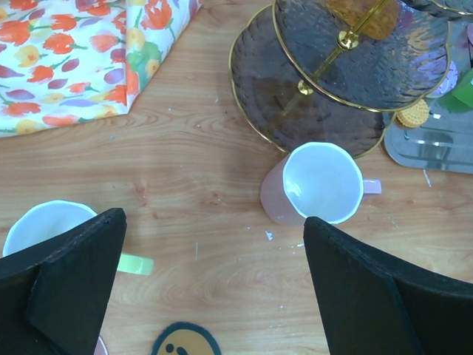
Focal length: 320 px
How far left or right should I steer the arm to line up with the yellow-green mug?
14.4 cm left
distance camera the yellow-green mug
approx. 28.5 cm
